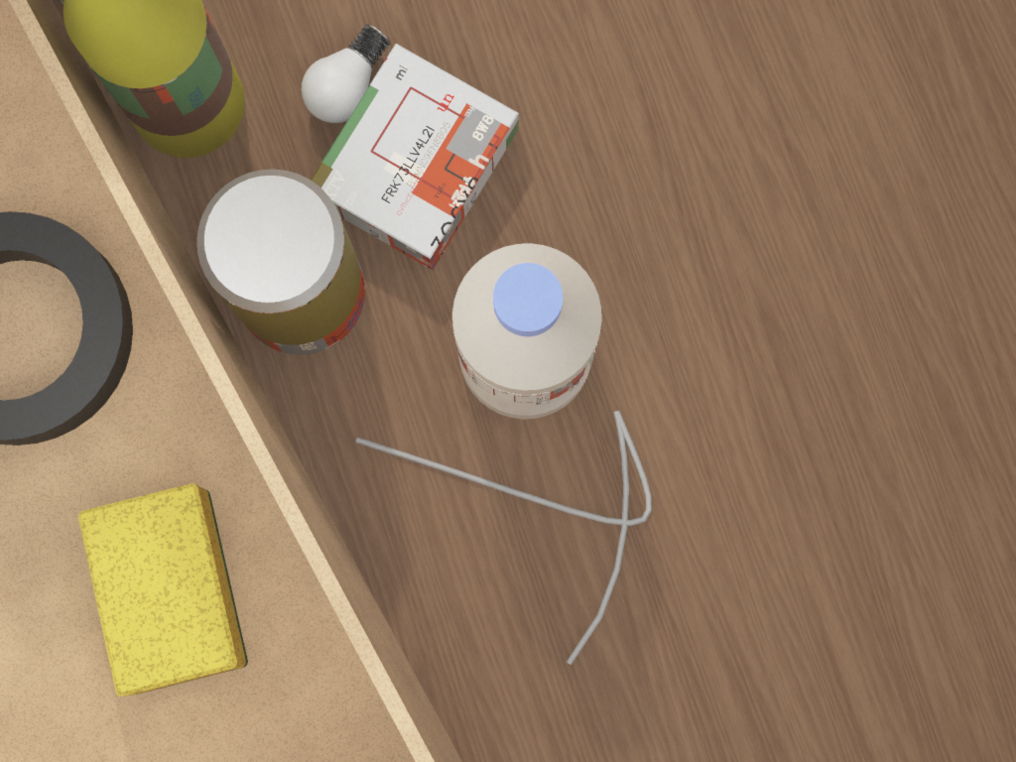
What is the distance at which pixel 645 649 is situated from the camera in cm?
87.0

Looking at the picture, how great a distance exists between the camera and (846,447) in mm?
885

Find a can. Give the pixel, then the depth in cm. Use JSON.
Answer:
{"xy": [282, 261], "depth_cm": 77.5}

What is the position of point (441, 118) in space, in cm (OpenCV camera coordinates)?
(-3.4, -13.3, 88.1)

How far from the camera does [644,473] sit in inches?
34.66

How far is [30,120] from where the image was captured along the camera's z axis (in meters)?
0.908

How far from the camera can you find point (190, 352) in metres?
0.890

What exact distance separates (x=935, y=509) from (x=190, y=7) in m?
0.438

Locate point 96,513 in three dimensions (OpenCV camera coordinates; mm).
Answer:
(-198, 64, 840)

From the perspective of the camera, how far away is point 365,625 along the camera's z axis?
72.5 cm

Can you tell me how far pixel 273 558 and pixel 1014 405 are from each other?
1.259ft

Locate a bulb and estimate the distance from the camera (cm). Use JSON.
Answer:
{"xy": [342, 76], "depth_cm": 88.0}

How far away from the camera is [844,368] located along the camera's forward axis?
35.07 inches

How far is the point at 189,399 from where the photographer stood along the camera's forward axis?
88.6 centimetres

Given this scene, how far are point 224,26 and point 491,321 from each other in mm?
263

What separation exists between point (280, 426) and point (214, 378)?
160 mm
